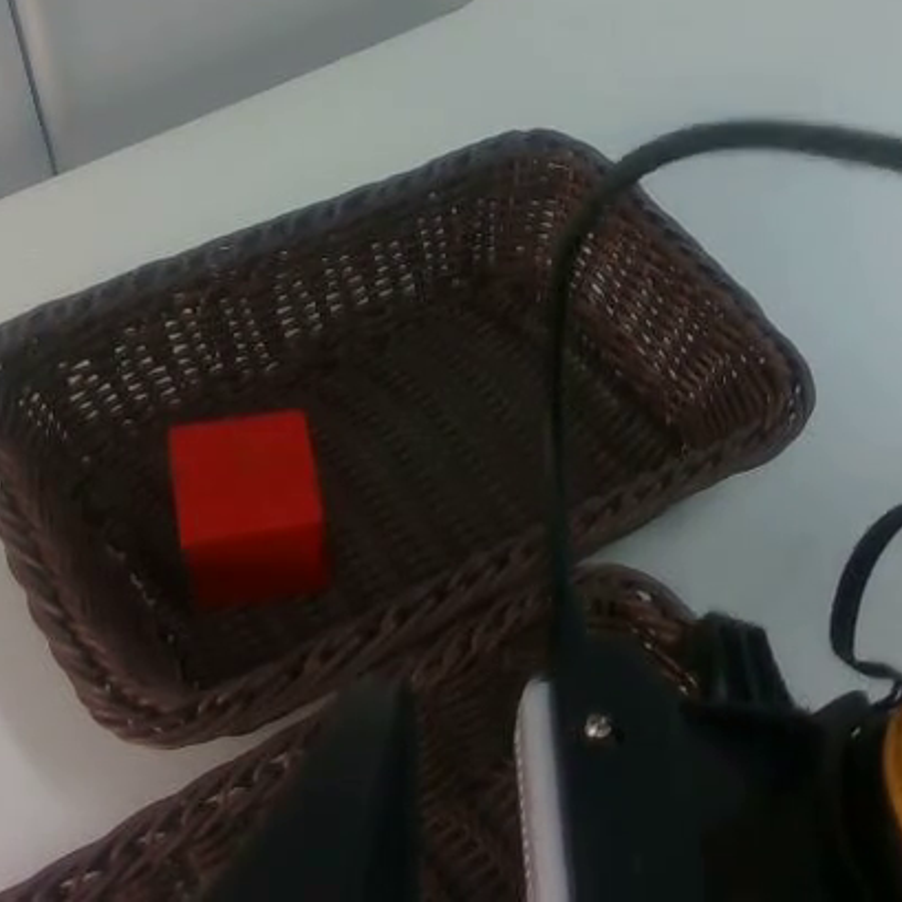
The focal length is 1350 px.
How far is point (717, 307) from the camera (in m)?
0.541
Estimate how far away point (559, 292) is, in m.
0.597
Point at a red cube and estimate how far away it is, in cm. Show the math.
Pixel: (241, 470)
Opposite edges: (236, 417), (261, 601)
Apparent size = √((261 - 236)² + (601 - 417)²) = 186 px
Physical size ≈ 6.9 cm
Distance = focal length · physical size / apparent size = 1350 · 6.9 / 186 = 50.1 cm
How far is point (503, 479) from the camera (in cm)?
54.5
